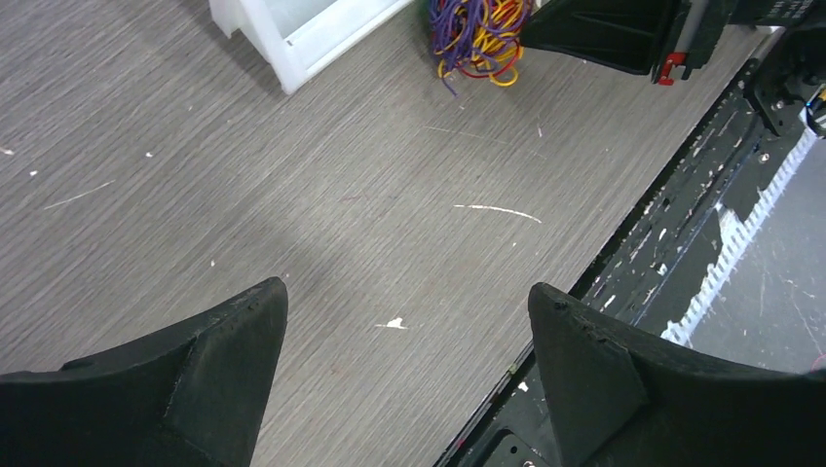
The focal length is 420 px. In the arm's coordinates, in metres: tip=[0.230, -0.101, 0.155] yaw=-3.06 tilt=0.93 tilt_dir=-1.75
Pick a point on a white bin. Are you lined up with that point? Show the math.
White bin: at (302, 31)
Spot straight below the gripper: (338, 263)
Error right in the picture ≈ -0.028 m
Error up in the picture ≈ 0.132 m
Picture right, in the arm's axes = (cos(yaw), sin(yaw)) = (cos(-3.06), sin(-3.06)) = (-0.997, -0.082)
Picture up, in the arm's axes = (-sin(yaw), cos(yaw)) = (0.082, -0.997)
Move = error right × picture right + error up × picture up = -0.028 × (-0.997, -0.082) + 0.132 × (0.082, -0.997) = (0.039, -0.129) m
Goal = tip + move = (0.230, -0.101) + (0.039, -0.129) = (0.269, -0.230) m
Distance to move = √(0.039² + (-0.129)²) = 0.135 m
Lined up (within 0.02 m)? 0.135 ≥ 0.02, so no
